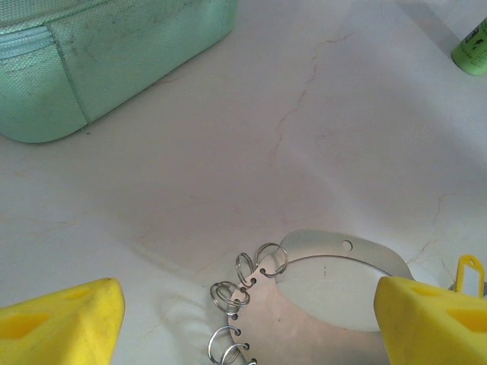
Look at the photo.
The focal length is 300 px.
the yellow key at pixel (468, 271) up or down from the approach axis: down
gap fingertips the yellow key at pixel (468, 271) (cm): 25.1
